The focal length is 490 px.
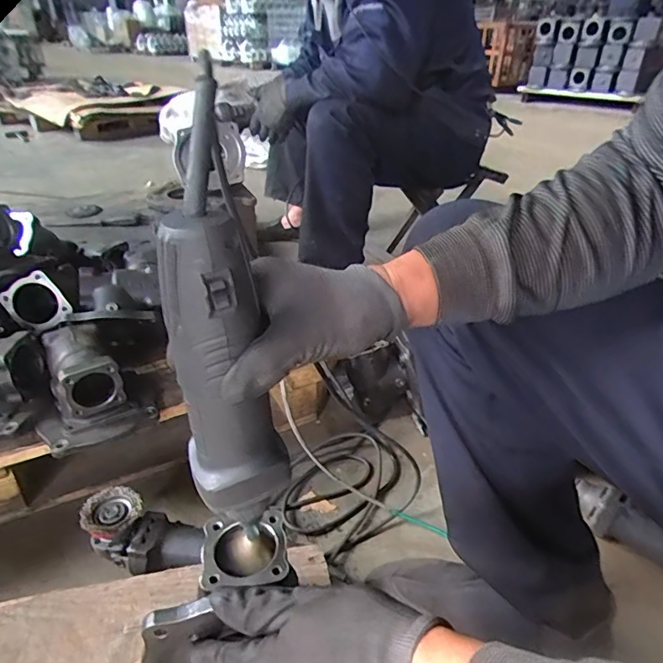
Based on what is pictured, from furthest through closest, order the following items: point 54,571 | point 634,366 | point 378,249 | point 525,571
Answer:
point 378,249 → point 54,571 → point 525,571 → point 634,366

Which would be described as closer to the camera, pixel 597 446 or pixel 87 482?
pixel 597 446

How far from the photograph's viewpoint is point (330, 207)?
104.0 cm

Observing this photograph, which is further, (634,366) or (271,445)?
(634,366)

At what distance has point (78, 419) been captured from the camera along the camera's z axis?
25.41 inches

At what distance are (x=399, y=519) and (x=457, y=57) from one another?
94.4 centimetres

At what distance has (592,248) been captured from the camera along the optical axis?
0.343 m

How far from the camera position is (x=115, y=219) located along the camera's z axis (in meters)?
1.297

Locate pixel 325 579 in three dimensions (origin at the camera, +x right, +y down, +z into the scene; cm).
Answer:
(-0.7, 26.3, 52.0)

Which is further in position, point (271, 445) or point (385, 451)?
point (385, 451)

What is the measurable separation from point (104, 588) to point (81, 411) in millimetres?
229

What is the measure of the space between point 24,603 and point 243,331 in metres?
0.413

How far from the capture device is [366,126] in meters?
0.970

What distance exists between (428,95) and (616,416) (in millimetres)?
869

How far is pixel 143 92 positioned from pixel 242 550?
8.776 ft

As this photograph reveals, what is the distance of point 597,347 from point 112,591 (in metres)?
0.514

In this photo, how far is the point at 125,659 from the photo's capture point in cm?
45.0

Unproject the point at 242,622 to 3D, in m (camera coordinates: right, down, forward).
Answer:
(-0.058, 0.189, 0.319)

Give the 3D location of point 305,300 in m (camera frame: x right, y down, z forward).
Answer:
(-0.017, -0.020, 0.318)

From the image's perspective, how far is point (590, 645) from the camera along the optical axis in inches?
18.62

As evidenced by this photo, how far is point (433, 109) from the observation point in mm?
1072

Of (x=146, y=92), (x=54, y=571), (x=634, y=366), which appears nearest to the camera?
(x=634, y=366)

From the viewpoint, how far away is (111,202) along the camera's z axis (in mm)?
1432
